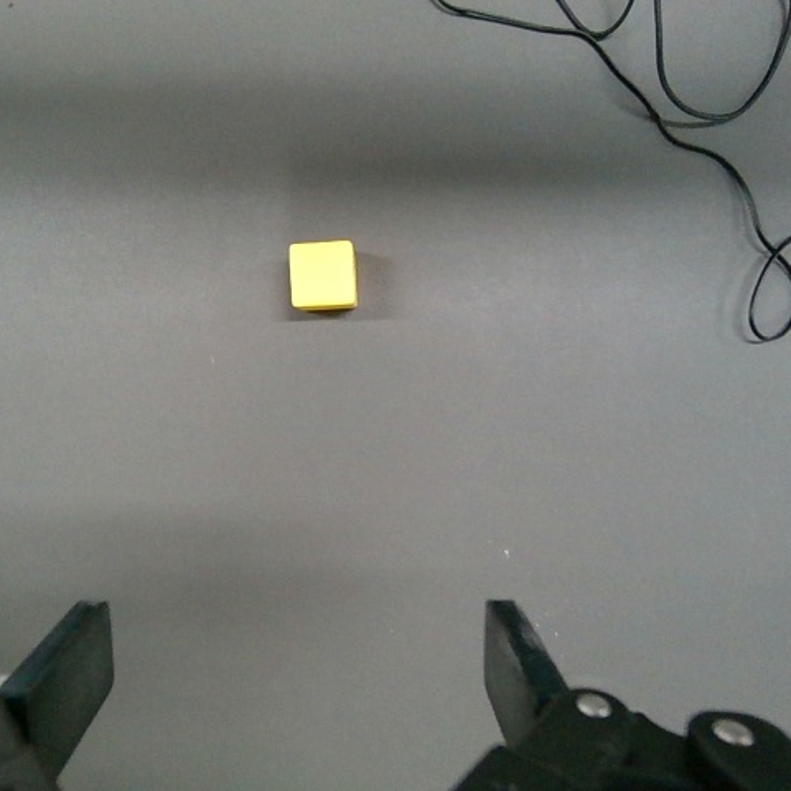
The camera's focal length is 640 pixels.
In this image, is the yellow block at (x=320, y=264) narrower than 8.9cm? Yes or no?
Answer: Yes
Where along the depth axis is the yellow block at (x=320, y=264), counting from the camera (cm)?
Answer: 50.6
